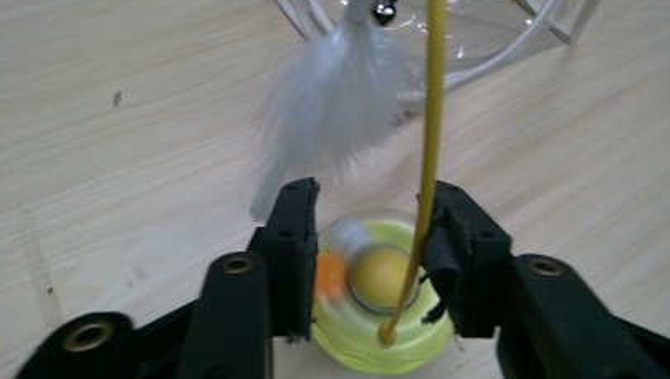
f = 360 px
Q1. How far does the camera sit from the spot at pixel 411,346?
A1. Estimated at 6.7 inches.

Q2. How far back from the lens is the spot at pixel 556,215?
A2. Looks like 10.9 inches.

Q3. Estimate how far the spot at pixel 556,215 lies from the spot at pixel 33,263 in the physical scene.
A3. The distance is about 14.5 inches.

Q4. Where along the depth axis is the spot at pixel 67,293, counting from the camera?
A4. 8.7 inches or so.

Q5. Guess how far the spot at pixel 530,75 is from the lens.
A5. The depth is 13.6 inches.

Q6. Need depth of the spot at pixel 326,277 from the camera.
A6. Close to 7.3 inches.

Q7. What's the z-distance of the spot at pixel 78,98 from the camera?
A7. It's roughly 11.3 inches from the lens.

